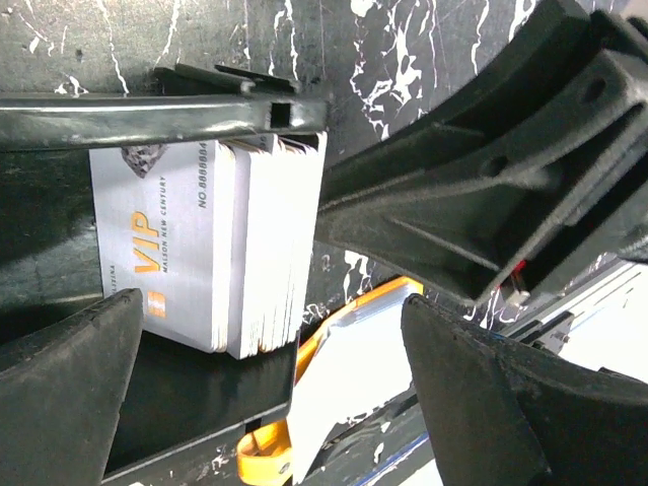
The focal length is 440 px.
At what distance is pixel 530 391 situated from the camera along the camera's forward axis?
78mm

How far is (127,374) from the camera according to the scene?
5.08 inches

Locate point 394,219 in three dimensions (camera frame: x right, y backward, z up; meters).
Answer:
(0.027, -0.178, 0.009)

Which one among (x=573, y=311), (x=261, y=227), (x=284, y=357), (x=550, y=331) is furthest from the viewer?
(x=573, y=311)

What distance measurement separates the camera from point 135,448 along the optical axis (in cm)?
13.7

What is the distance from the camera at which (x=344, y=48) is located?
21.2cm

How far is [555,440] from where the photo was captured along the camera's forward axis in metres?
0.07

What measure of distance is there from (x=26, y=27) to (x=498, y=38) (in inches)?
10.17

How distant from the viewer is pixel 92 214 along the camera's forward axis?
16.6 cm

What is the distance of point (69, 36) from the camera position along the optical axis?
0.457ft

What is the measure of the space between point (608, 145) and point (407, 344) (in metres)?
0.08

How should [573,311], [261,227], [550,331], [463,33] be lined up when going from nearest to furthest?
1. [261,227]
2. [463,33]
3. [550,331]
4. [573,311]

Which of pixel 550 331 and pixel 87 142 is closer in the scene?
pixel 87 142

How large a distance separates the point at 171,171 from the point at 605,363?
33.94 inches

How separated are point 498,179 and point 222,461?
0.25 meters

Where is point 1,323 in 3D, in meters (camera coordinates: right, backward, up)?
(-0.128, -0.160, -0.032)

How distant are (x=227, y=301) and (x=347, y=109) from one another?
12.2 centimetres

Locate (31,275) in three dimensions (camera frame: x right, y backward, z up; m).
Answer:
(-0.115, -0.160, -0.013)

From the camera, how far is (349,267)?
28.3 centimetres

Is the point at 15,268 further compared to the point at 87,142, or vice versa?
the point at 15,268

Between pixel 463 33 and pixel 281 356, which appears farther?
pixel 463 33

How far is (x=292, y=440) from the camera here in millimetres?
258

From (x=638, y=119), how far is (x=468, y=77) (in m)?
0.17
